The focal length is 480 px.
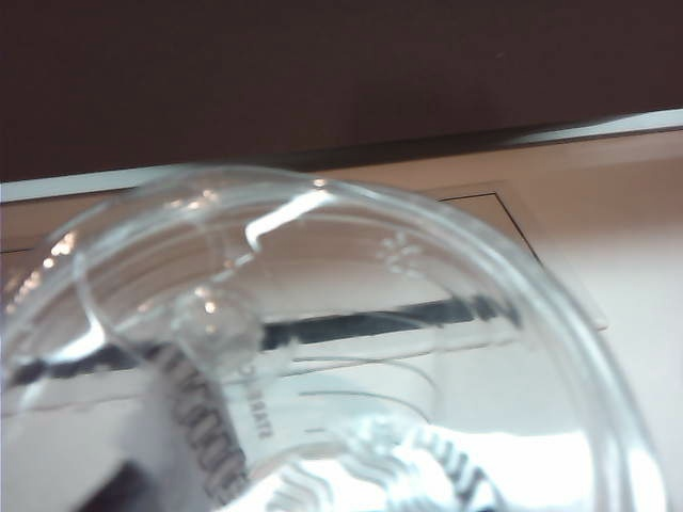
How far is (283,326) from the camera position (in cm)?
22.7

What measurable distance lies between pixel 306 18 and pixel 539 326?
19.2 cm

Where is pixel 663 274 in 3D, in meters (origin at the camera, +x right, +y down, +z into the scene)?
(0.157, 0.009, 0.244)

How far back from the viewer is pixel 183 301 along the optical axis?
0.238 meters

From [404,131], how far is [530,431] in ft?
0.638

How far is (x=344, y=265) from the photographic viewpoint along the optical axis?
25.4 cm

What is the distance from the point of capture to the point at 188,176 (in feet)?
0.996

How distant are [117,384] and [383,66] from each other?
213mm

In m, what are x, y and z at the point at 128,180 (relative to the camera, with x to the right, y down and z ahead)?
(-0.141, -0.049, 0.309)

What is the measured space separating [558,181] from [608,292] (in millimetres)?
96

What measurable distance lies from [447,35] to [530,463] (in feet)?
0.719

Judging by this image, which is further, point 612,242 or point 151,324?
point 612,242

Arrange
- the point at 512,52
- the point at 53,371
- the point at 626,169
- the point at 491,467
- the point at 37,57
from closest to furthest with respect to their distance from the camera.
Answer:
the point at 491,467
the point at 53,371
the point at 37,57
the point at 512,52
the point at 626,169

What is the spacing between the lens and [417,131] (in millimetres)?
310

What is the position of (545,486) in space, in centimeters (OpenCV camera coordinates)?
(6.8, 8.0, 17.0)

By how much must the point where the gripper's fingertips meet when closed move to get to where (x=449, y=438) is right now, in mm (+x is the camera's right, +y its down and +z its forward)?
(47, 31, 89)

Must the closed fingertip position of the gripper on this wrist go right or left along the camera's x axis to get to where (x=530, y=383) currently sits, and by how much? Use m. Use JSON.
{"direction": "right", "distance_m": 0.083}

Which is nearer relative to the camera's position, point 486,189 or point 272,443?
point 272,443

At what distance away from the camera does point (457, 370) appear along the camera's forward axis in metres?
0.206

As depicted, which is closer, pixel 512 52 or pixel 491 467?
pixel 491 467

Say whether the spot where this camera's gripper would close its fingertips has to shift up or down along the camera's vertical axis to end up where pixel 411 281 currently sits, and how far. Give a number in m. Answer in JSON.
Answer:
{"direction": "up", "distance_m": 0.026}

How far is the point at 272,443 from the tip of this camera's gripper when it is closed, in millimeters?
99

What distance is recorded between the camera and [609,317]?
0.225 meters

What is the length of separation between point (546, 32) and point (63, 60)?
26.2 cm

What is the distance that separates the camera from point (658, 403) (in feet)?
0.631

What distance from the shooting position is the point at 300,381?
20.6cm

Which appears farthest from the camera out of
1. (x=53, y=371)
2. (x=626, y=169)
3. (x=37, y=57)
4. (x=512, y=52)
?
(x=626, y=169)
